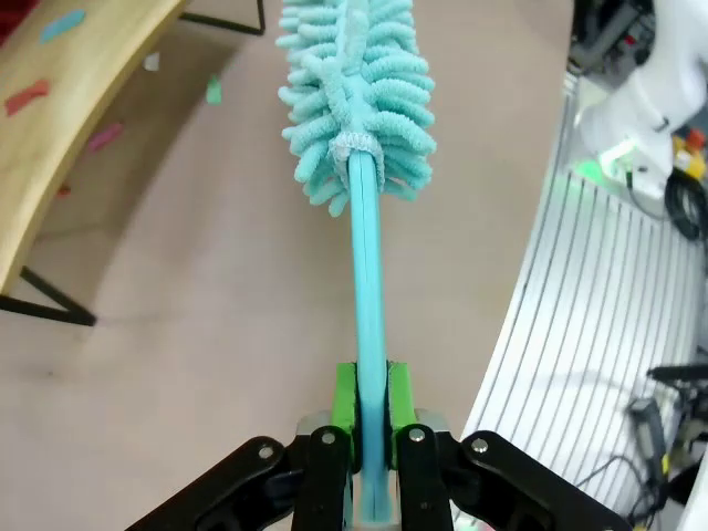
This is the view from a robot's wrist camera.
Question: depth from camera for the point at <81, 19>
Tell me briefly.
Answer: Close to 25.0 cm.

Question: What is the depth value of the point at <527, 261>? Answer in a sentence.
Answer: It's 57.8 cm away.

Question: Which object lies further away from the lens, the point at <309, 71> or the point at <141, 409>? Answer in a sentence.
Answer: I'd go with the point at <141, 409>.

Question: Find the distance between the point at <141, 409> and the point at <207, 301>. Tell me briefly.
Answer: Estimated: 13.4 cm.

Question: How far are the point at <646, 311> and the point at <81, 19> from each other? Answer in a sentence.
Answer: The distance is about 89.1 cm.

Question: For my depth test, please say which of the point at <207, 301> and the point at <646, 311> is the farther object. Answer in a sentence.
Answer: The point at <646, 311> is further.

Question: Tell me if the point at <641, 139> is nearer to the camera than 100 cm. (yes/no)
Answer: Yes.

